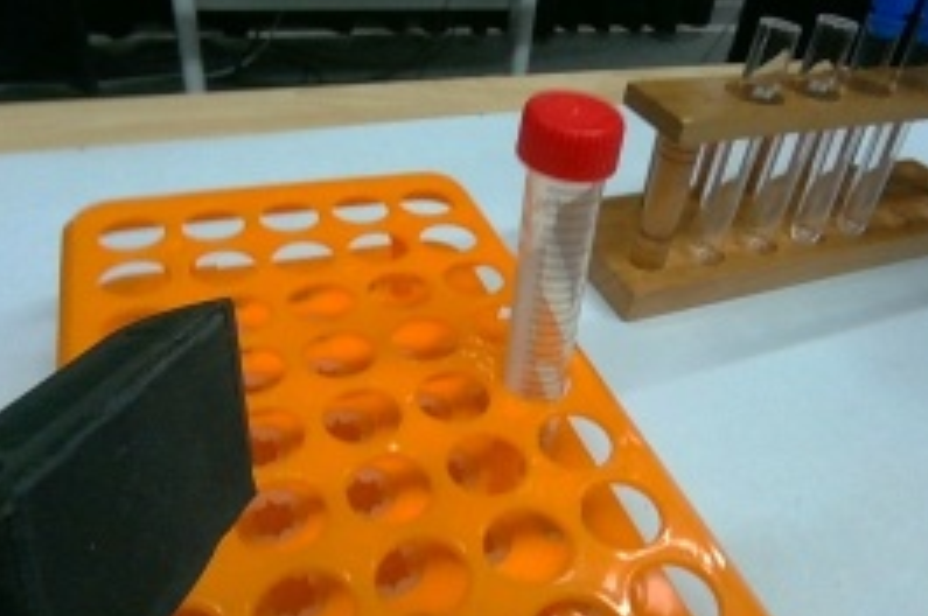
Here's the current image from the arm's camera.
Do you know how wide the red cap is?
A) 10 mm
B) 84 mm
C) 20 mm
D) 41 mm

C

